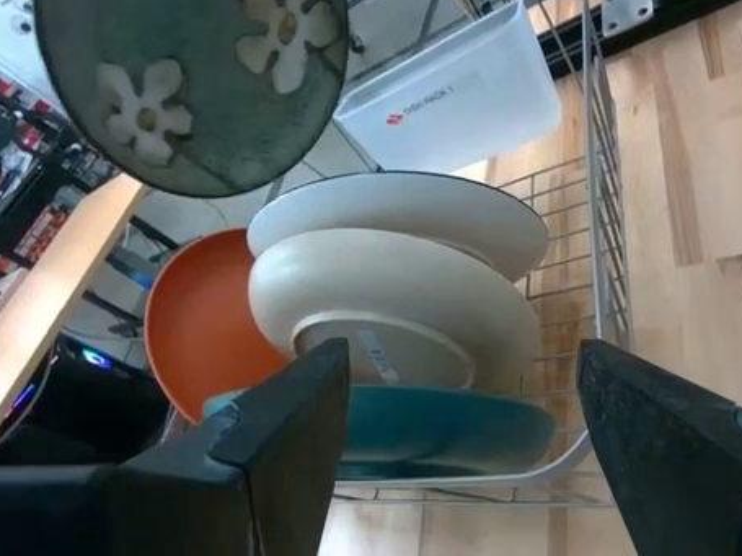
**how far to the blue plate at (424, 432) from gripper tips in each direction**
0.7 centimetres to the left / 8.8 centimetres down / 9.2 centimetres forward

**Which direction and how far sideways to align the fingertips with the white bowl at (377, 287)?**
3.2 centimetres to the left

**Approach-axis distance from fingertips to the white bowl at (377, 287), please.**
16.5 centimetres

